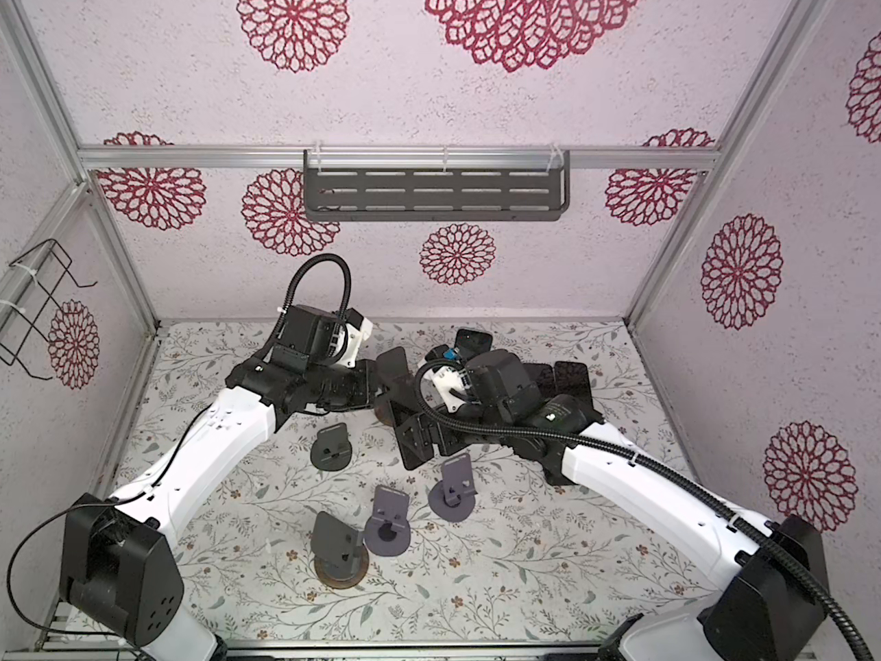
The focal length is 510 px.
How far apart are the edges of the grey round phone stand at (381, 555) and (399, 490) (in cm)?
14.4
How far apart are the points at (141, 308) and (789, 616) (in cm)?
123.9
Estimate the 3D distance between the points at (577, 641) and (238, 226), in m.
0.987
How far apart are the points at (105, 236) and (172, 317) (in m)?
0.264
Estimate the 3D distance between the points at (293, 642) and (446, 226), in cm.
84.2
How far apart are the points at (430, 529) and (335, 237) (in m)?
0.633
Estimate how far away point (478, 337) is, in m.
0.998
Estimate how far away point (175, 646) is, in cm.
57.2
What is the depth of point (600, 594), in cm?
84.0
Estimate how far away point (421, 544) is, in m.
0.895
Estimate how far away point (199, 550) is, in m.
0.885
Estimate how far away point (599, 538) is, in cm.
90.4
